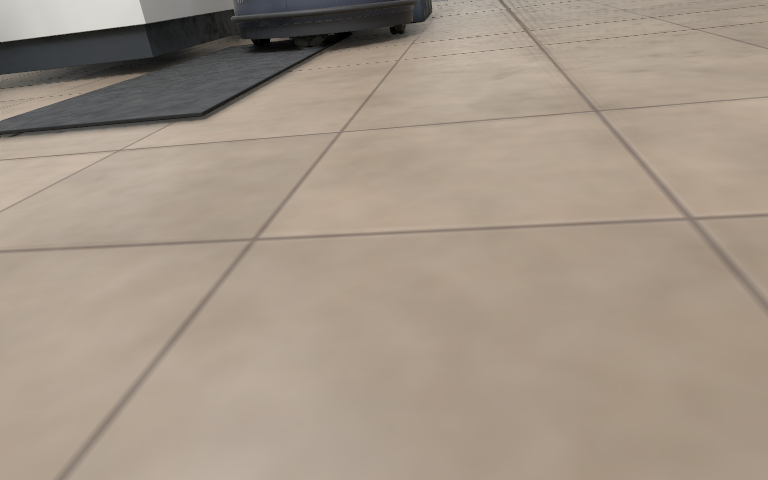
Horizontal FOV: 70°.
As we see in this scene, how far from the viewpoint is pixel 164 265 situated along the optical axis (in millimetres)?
384

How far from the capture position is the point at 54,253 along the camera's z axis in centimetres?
42.9

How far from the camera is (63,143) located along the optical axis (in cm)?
81.5

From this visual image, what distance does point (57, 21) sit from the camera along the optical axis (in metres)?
1.565

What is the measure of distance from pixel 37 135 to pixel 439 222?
803mm

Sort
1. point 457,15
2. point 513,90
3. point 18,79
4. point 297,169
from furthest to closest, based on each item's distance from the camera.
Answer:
point 457,15, point 18,79, point 513,90, point 297,169

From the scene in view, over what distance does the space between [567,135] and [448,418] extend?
405 mm

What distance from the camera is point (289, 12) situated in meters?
1.494

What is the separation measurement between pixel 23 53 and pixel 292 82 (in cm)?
106.8

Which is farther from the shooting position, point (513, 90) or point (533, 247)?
point (513, 90)

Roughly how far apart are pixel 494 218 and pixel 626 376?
17.7 cm

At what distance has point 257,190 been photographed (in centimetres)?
50.9

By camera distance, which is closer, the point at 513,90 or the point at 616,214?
the point at 616,214

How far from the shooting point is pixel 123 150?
0.726 metres

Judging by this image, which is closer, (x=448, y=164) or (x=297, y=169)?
(x=448, y=164)

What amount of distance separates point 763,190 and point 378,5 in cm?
133.3

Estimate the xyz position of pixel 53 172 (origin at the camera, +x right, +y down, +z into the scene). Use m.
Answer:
(-0.397, -0.081, 0.663)

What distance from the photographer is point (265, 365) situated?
0.875ft

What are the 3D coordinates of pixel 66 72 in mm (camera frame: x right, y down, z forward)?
(-1128, -595, 1960)

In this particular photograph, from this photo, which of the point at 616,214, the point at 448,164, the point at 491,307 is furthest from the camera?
the point at 448,164

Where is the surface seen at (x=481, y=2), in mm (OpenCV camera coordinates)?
(502, -1222, 2839)

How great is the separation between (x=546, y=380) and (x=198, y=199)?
375mm

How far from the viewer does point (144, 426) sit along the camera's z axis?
0.238 meters
